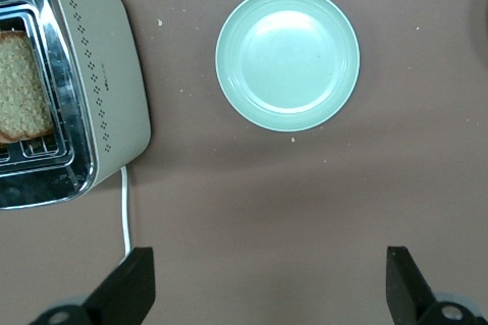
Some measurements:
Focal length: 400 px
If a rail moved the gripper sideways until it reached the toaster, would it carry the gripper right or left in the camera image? left
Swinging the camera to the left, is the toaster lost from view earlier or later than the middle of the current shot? later
